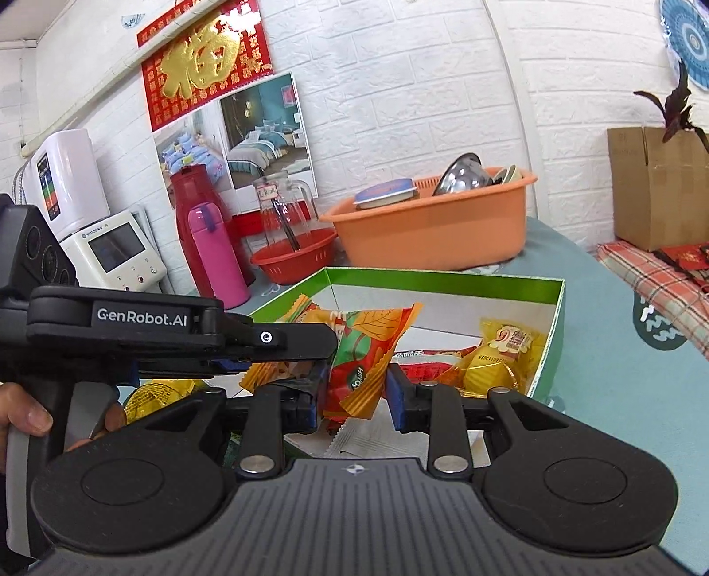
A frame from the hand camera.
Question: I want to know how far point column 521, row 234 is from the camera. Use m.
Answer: Looks like 0.416 m.

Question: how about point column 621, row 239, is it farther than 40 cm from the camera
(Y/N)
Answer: Y

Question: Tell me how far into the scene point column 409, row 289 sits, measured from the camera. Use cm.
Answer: It's 32.6 cm away.

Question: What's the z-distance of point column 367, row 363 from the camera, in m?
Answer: 0.140 m.

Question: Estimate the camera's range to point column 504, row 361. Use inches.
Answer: 7.6 in or so.

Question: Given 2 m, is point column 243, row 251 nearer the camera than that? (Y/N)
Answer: Y

